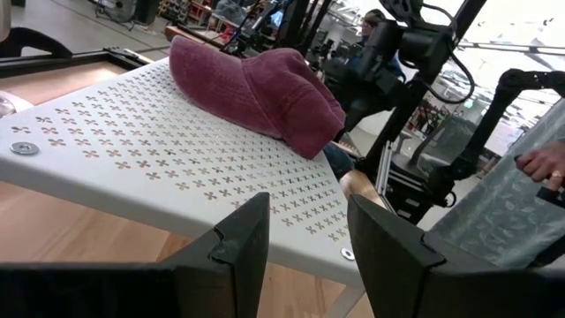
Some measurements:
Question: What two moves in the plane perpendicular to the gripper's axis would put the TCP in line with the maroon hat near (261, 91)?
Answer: left by 3.4 cm, up by 2.4 cm

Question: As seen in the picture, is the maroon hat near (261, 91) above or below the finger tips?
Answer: above

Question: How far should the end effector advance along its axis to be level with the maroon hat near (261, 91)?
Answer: 20.1 cm

